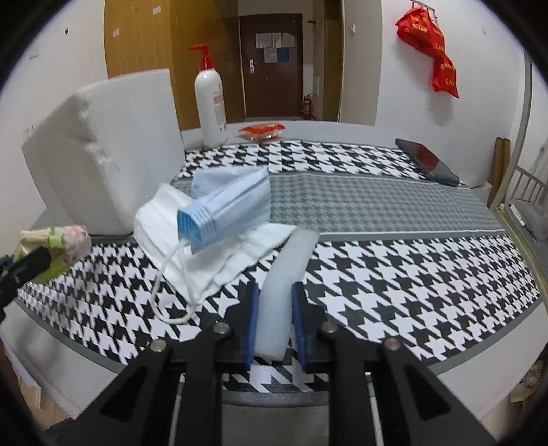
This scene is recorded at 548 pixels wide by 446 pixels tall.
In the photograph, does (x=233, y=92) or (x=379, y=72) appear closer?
(x=379, y=72)

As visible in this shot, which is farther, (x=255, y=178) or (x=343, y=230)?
(x=343, y=230)

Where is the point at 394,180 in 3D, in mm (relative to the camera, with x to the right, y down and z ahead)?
(168, -75, 253)

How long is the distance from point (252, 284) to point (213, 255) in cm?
5.4

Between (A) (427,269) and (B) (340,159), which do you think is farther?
(B) (340,159)

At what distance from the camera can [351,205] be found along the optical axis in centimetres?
21.0

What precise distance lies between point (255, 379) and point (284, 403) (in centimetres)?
2.3

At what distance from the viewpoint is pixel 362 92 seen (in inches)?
45.92

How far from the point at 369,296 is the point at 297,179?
6.44 inches

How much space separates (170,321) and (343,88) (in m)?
2.11

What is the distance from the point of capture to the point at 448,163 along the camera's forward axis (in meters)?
1.16

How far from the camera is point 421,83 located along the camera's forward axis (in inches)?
31.86

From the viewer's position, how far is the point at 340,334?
7.5 cm

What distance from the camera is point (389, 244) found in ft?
0.56

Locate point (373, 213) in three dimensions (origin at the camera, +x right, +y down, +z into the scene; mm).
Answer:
(103, -21, 201)

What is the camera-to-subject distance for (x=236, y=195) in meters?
0.14

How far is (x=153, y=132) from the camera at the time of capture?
20.4 cm
